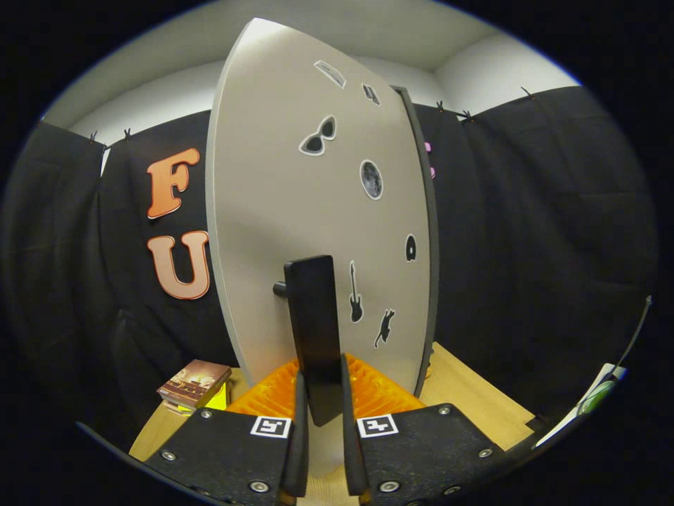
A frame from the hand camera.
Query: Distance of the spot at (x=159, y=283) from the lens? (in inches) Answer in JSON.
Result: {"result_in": 27.7}
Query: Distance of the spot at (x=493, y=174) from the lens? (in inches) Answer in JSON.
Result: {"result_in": 35.0}
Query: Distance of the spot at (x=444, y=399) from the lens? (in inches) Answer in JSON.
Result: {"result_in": 19.9}
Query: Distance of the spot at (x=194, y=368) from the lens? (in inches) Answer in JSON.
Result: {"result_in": 22.1}
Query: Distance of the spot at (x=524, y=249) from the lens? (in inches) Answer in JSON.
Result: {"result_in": 31.4}
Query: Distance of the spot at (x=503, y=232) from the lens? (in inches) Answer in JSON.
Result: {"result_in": 34.7}
